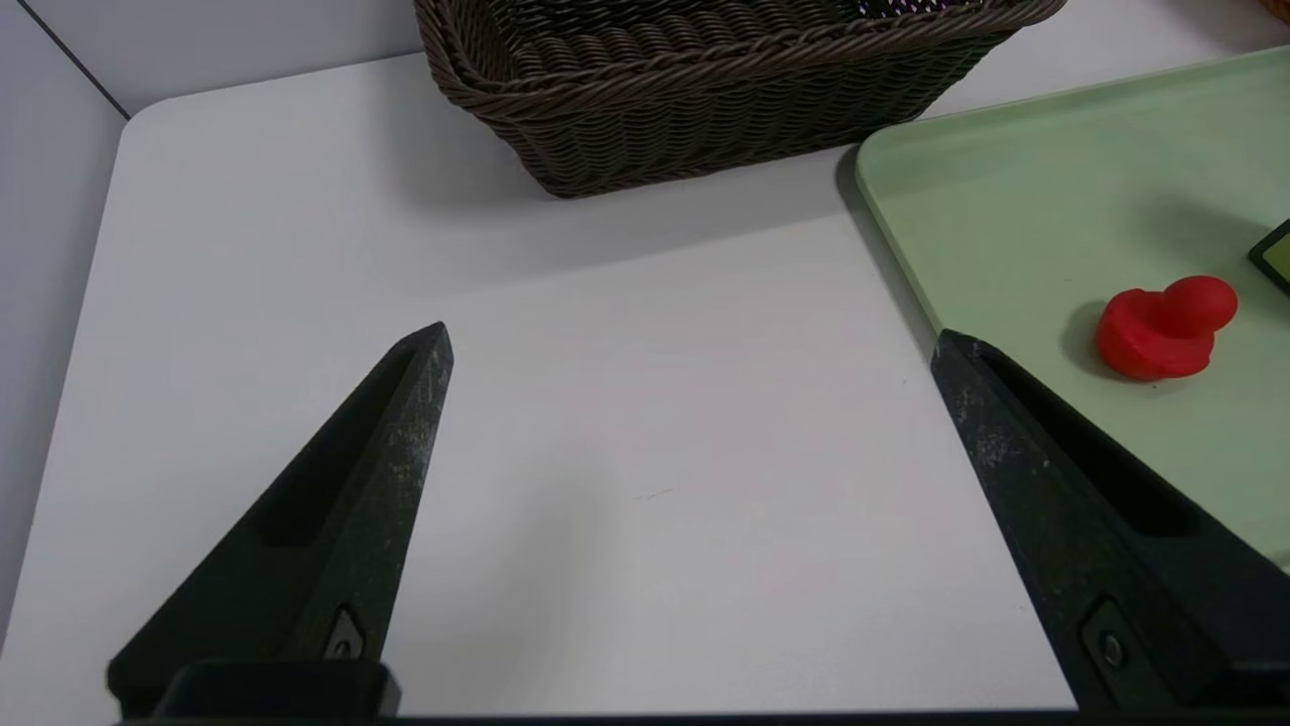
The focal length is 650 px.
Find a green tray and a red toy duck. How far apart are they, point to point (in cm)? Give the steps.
Green tray: pixel (1059, 200), depth ≈ 35.1 cm
Red toy duck: pixel (1157, 326), depth ≈ 28.4 cm
Difference across the image ≈ 7.3 cm
Depth difference = 35.1 − 28.4 = 6.7 cm
Distance = √(difference across the image² + depth difference²) = √(7.3² + 6.7²) = 9.9 cm
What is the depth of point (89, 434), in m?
0.31
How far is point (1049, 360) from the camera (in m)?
0.30
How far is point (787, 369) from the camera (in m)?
0.31
